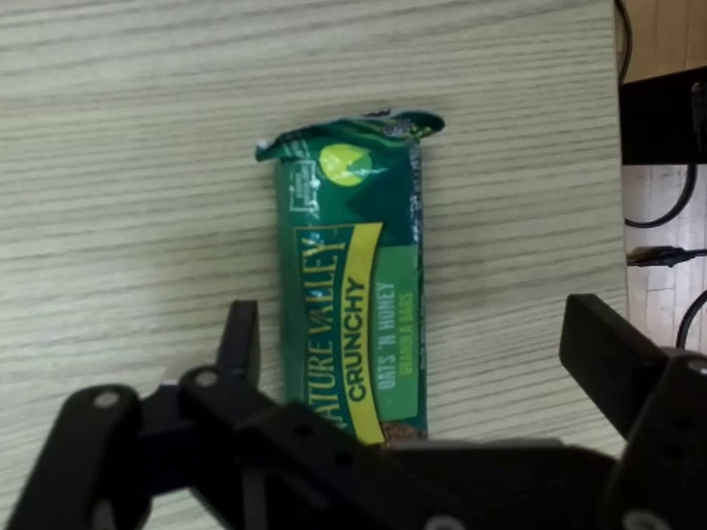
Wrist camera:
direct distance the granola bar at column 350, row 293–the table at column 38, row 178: 9.7 cm
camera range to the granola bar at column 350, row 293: 15.8 cm
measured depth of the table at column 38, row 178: 15.7 cm
